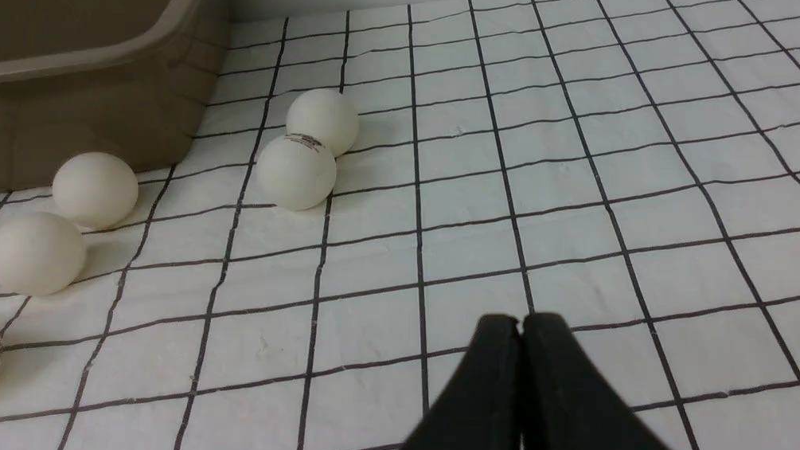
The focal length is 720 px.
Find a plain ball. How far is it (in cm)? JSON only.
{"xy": [37, 246], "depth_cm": 33.4}
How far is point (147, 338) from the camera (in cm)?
32.4
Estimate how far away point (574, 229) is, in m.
0.354
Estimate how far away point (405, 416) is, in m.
0.280
